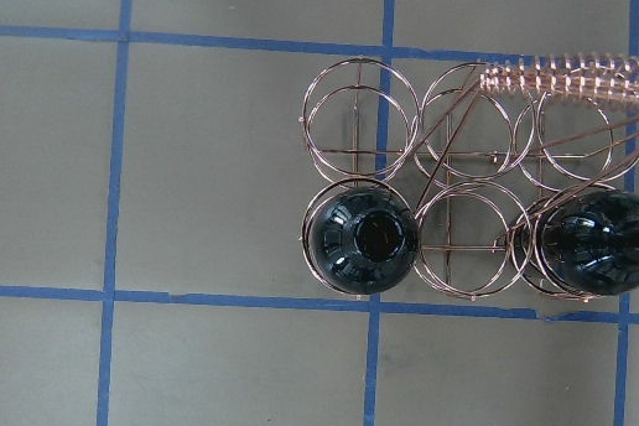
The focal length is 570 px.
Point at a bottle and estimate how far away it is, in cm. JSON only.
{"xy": [363, 233], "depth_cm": 27.8}
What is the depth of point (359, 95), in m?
0.530
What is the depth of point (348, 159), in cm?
53.0
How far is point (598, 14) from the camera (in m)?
0.540
